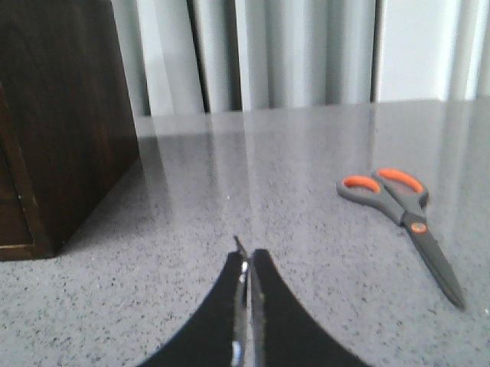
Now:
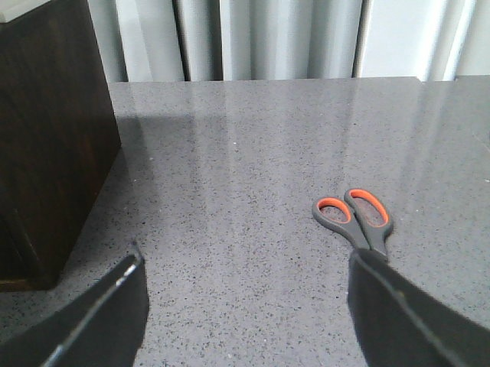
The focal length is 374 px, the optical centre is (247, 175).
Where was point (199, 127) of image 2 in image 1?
[217, 139]
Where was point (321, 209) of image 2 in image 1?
[347, 186]
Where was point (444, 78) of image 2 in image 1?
[466, 97]
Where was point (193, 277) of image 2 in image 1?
[206, 244]
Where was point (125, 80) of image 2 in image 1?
[148, 114]
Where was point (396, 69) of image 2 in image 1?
[414, 92]
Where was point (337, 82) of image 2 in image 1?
[356, 106]
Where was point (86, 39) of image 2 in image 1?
[109, 38]
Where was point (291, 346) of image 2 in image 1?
[319, 297]
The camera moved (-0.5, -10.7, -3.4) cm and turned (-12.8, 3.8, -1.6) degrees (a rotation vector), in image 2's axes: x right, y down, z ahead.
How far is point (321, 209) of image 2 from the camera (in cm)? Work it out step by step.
Same point in image 1: (347, 186)
Lens distortion: small
Corrected for the turn = (347, 186) rotated by (12.8, -3.8, 1.6) degrees = (323, 104)
Parallax in y = 104 - 209 = -105 px
Pixels from centre = 104 - 175 = -71 px
Depth = (focal length × move down - pixels from centre × move ahead) / parallax = (374 × (-10.7) - (-71) × (-3.4)) / (-105) = (-4001.8 - 241.4) / (-105) = -4243.2 / (-105) = 40.4 cm
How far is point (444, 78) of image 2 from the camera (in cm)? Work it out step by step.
Same point in image 1: (466, 97)
Lens distortion: small
Corrected for the turn = (466, 97) rotated by (12.8, -3.8, 1.6) degrees = (451, 15)
Parallax in y = 15 - 78 = -63 px
Pixels from centre = 15 - 175 = -160 px
Depth = (focal length × move down - pixels from centre × move ahead) / parallax = (374 × (-10.7) - (-160) × (-3.4)) / (-63) = (-4001.8 - 544) / (-63) = -4545.8 / (-63) = 72.2 cm
